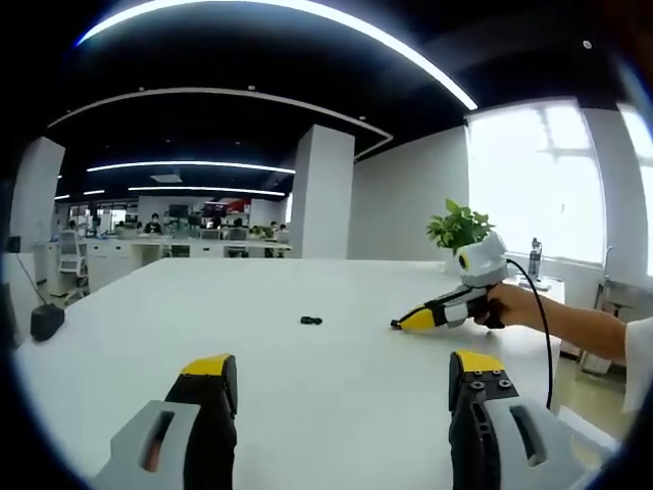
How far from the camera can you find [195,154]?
371.2cm

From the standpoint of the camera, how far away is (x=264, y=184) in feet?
17.13

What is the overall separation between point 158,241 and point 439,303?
269.4cm

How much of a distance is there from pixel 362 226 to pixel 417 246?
1.31 m

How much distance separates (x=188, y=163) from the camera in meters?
3.79

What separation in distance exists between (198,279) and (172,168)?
17.840 ft

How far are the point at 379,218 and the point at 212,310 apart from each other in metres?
3.38

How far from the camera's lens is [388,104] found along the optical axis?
2.30 metres

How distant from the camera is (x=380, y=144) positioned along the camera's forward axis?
3285mm

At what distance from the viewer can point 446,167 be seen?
2.36 m

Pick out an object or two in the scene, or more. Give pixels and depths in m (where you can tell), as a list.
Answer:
- bottle [538,260]
- white table [306,388]: 0.165 m
- potted plant [461,226]: 0.892 m

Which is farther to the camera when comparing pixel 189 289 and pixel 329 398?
pixel 189 289

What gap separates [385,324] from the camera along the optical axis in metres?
0.33

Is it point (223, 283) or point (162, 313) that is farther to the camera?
point (223, 283)

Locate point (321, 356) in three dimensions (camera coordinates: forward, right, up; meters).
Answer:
(0.223, -0.016, -0.112)

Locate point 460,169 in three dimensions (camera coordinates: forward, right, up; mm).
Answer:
(2183, 1529, 1060)

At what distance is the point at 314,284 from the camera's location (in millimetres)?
568

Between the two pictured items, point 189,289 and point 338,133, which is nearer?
point 189,289
